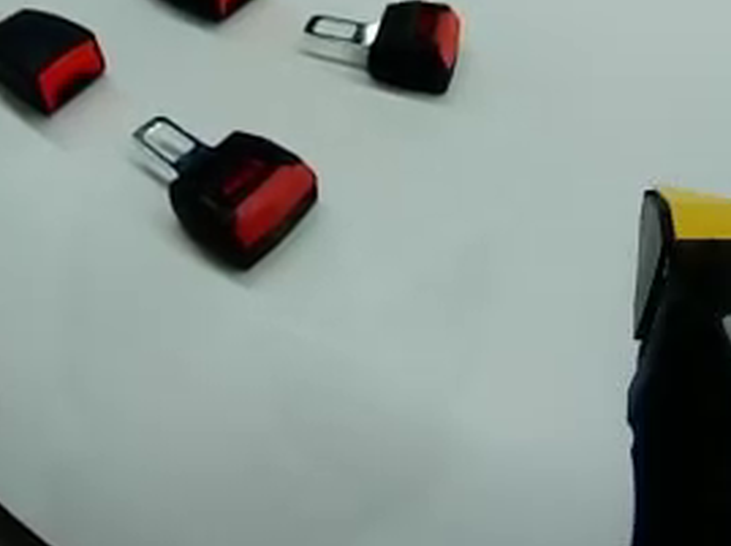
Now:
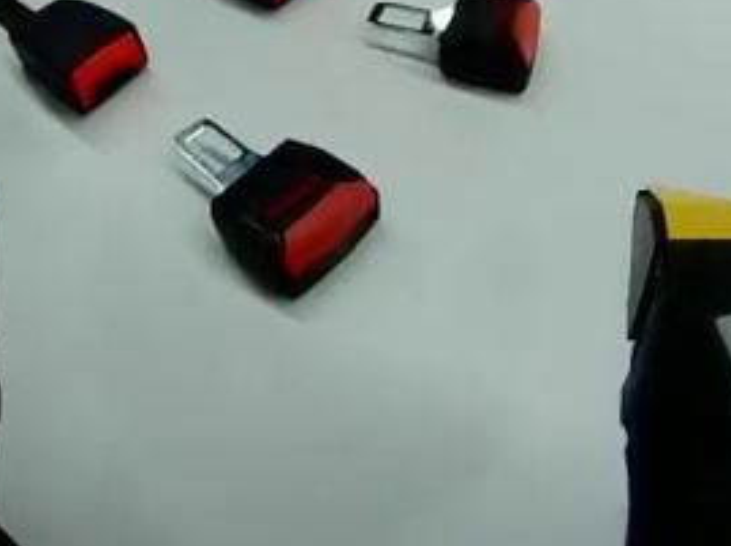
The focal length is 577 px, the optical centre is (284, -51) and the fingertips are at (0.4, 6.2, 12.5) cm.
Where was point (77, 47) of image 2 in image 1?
[42, 54]
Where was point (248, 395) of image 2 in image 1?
[209, 356]
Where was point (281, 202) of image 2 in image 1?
[232, 182]
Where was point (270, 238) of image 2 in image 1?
[225, 214]
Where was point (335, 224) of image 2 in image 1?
[280, 201]
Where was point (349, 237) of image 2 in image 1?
[293, 213]
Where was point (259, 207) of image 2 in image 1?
[214, 188]
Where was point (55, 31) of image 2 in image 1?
[20, 39]
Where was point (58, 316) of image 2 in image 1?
[33, 295]
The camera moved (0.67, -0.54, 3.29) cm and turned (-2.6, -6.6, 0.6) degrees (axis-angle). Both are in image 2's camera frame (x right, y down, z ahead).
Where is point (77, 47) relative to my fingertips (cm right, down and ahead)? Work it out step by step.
Same point in image 1: (42, 54)
Lens distortion: too large to triangulate
Depth ≈ 28.0 cm
Right of the camera ≈ -10.6 cm
Down from the camera ≈ 5.1 cm
Offset = (right, down, depth) - fingertips = (-10.6, 5.1, 28.0) - (0.4, 6.2, 12.5) = (-11.0, -1.1, 15.5) cm
Would closing now pinch that exact spot? no
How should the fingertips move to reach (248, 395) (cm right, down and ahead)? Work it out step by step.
Same point in image 1: (209, 356)
Lens distortion: too large to triangulate
Depth ≈ 15.3 cm
Right of the camera ≈ -1.2 cm
Down from the camera ≈ 15.2 cm
Offset = (right, down, depth) - fingertips = (-1.2, 15.2, 15.3) - (0.4, 6.2, 12.5) = (-1.6, 9.0, 2.8) cm
Would closing now pinch that exact spot? no
